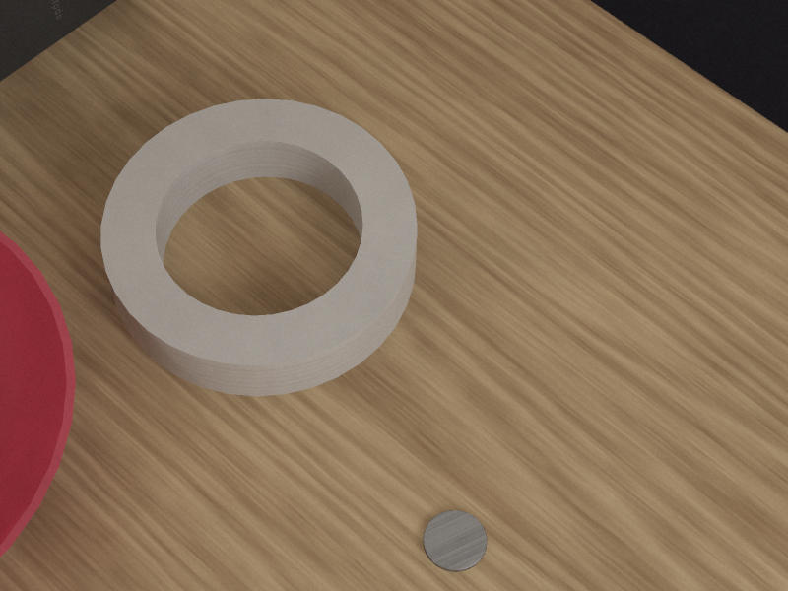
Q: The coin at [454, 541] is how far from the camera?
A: 534mm
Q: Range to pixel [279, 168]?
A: 607mm
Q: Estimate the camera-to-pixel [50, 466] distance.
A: 503mm
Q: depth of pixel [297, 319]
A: 553mm
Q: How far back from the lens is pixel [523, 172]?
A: 614mm
